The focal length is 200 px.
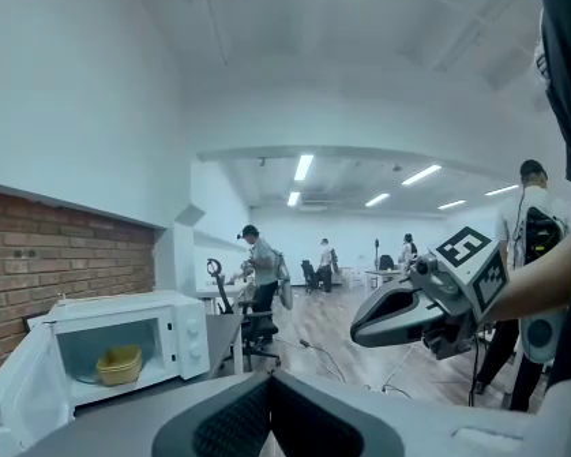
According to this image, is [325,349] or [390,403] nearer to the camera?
[390,403]

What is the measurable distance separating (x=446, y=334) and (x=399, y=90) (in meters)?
2.64

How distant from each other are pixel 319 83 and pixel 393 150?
0.98 metres

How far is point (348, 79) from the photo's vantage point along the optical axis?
1948 mm

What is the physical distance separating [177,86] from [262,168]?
8.107 ft

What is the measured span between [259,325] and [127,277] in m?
1.19

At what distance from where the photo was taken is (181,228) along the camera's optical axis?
1.72 m

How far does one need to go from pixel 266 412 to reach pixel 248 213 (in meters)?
5.10

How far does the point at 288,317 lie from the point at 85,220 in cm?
325.4

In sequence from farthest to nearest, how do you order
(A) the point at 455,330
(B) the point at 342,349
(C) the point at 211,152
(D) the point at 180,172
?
(B) the point at 342,349, (C) the point at 211,152, (D) the point at 180,172, (A) the point at 455,330

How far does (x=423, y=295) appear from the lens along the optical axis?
219 mm

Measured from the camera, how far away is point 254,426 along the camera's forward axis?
0.07 metres

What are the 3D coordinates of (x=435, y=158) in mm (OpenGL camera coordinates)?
(1577, 784, -1938)

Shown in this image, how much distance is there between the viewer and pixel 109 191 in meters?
0.93

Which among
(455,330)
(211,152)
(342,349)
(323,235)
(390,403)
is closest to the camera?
(390,403)

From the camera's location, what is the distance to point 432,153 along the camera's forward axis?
189.5cm

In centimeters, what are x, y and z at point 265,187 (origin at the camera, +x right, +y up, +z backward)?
(-48.1, 98.6, -493.3)

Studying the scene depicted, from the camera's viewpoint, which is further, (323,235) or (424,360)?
(323,235)

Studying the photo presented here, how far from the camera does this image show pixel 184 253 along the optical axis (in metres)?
1.73

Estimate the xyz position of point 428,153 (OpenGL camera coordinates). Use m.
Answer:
(1.456, 0.810, -1.891)

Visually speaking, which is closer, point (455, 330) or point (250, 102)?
point (455, 330)

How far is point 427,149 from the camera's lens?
6.221 ft

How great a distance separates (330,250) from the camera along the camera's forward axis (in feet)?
16.09
